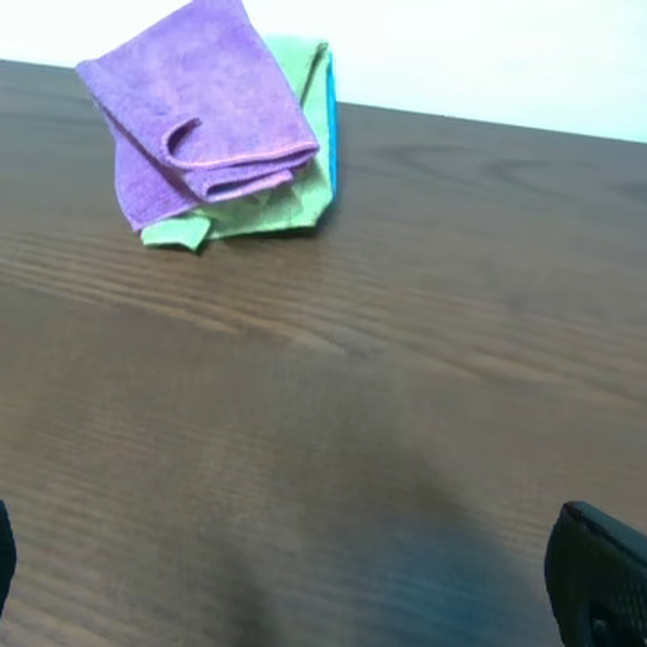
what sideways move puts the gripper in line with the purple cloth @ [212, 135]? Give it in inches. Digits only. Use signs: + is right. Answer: -1.4
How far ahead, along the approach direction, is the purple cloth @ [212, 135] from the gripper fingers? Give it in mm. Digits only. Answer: 281
